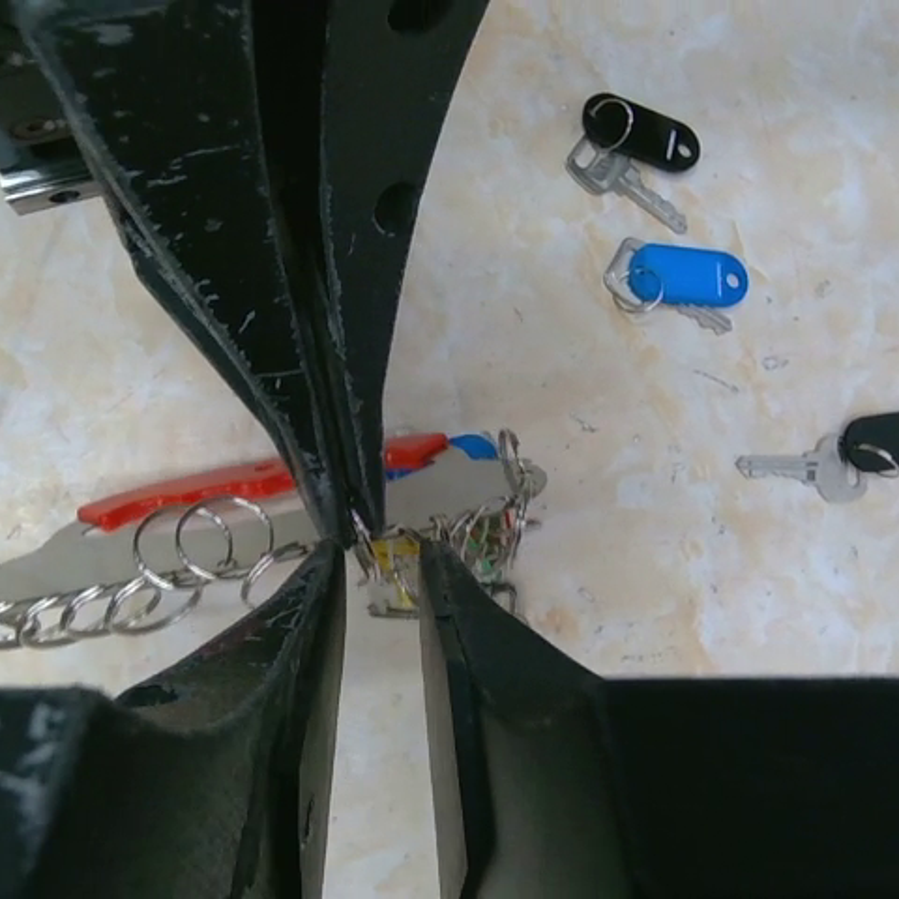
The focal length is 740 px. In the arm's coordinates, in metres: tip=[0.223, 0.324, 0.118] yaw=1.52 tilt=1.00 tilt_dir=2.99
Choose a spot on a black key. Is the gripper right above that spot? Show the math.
Black key: at (626, 130)
Spot straight below the gripper: (341, 551)
Gap right in the picture: about 0.100 m
Gap up in the picture: about 0.154 m
Picture right, in the arm's axes = (cos(yaw), sin(yaw)) = (cos(1.52), sin(1.52)) = (0.051, 0.999)
Picture up, in the arm's axes = (-sin(yaw), cos(yaw)) = (-0.999, 0.051)
Move = gap right * picture right + gap up * picture up = 0.100 * (0.051, 0.999) + 0.154 * (-0.999, 0.051) = (-0.149, 0.108) m
Goal = tip + move = (0.223, 0.324) + (-0.149, 0.108) = (0.074, 0.432) m
Distance to move = sqrt((-0.149)^2 + 0.108^2) = 0.184 m
Lined up (within 0.02 m)? 0.184 >= 0.02, so no
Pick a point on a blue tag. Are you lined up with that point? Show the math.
Blue tag: at (693, 276)
Spot straight below the gripper: (341, 551)
Gap right in the picture: about 0.129 m
Gap up in the picture: about 0.103 m
Picture right, in the arm's axes = (cos(yaw), sin(yaw)) = (cos(1.52), sin(1.52)) = (0.051, 0.999)
Picture up, in the arm's axes = (-sin(yaw), cos(yaw)) = (-0.999, 0.051)
Move = gap right * picture right + gap up * picture up = 0.129 * (0.051, 0.999) + 0.103 * (-0.999, 0.051) = (-0.096, 0.134) m
Goal = tip + move = (0.223, 0.324) + (-0.096, 0.134) = (0.127, 0.458) m
Distance to move = sqrt((-0.096)^2 + 0.134^2) = 0.165 m
Lined up (within 0.02 m)? 0.165 >= 0.02, so no
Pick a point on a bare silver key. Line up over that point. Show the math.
Bare silver key: at (598, 169)
Spot straight below the gripper: (341, 551)
Gap right in the picture: about 0.093 m
Gap up in the picture: about 0.143 m
Picture right, in the arm's axes = (cos(yaw), sin(yaw)) = (cos(1.52), sin(1.52)) = (0.051, 0.999)
Picture up, in the arm's axes = (-sin(yaw), cos(yaw)) = (-0.999, 0.051)
Move = gap right * picture right + gap up * picture up = 0.093 * (0.051, 0.999) + 0.143 * (-0.999, 0.051) = (-0.138, 0.100) m
Goal = tip + move = (0.223, 0.324) + (-0.138, 0.100) = (0.085, 0.424) m
Distance to move = sqrt((-0.138)^2 + 0.100^2) = 0.170 m
Lined up before the move (within 0.02 m)? 0.170 >= 0.02, so no
